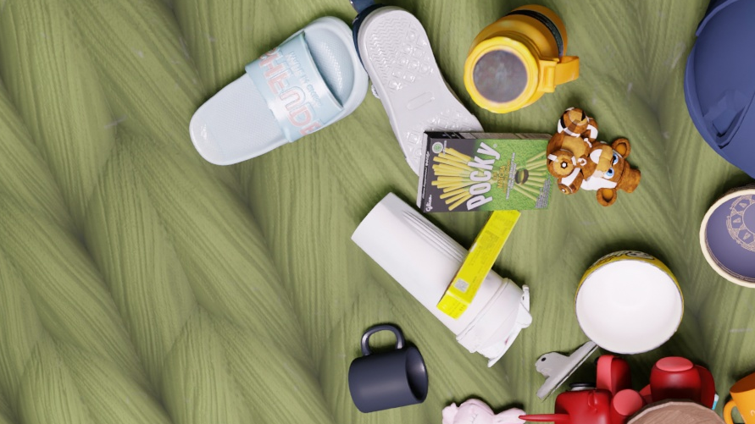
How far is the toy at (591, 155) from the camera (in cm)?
82.2
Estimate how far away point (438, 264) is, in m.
0.846
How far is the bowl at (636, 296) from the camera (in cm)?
87.5
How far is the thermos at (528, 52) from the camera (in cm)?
71.3
